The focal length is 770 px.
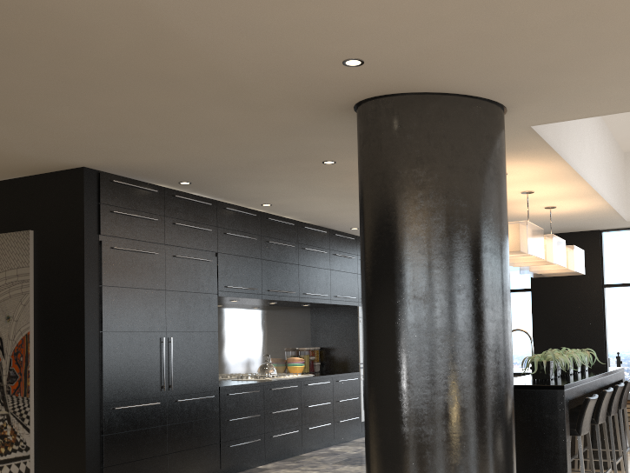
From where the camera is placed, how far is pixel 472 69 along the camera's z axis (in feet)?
12.6

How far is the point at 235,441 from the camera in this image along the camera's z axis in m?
7.00

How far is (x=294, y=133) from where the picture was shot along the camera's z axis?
4956 mm

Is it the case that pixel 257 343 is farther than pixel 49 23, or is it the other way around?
pixel 257 343

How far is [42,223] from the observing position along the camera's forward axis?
592cm

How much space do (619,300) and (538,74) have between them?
20.7 ft

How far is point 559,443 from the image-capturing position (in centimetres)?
515

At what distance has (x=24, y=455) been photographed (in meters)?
5.73

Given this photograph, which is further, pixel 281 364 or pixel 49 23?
pixel 281 364

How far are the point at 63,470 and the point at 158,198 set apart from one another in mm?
2250

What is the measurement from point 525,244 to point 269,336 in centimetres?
396

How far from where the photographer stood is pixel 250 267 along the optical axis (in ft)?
24.6

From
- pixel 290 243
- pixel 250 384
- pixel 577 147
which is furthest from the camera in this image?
pixel 290 243

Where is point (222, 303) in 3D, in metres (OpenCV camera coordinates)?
(-0.97, 0.71, 8.13)

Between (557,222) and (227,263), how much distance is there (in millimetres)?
4015

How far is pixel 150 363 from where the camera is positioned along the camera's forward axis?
20.1 ft

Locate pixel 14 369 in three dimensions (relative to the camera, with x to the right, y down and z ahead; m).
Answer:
(-2.27, 1.01, 5.87)

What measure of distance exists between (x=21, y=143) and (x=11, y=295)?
4.63 ft

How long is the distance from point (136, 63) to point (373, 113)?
1.27 metres

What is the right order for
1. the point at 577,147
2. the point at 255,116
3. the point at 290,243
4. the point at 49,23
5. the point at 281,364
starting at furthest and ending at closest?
1. the point at 281,364
2. the point at 290,243
3. the point at 577,147
4. the point at 255,116
5. the point at 49,23

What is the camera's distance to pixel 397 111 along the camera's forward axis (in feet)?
13.8

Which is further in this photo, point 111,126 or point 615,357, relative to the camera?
point 615,357

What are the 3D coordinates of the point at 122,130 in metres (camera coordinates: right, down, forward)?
(-1.18, -0.64, 4.86)
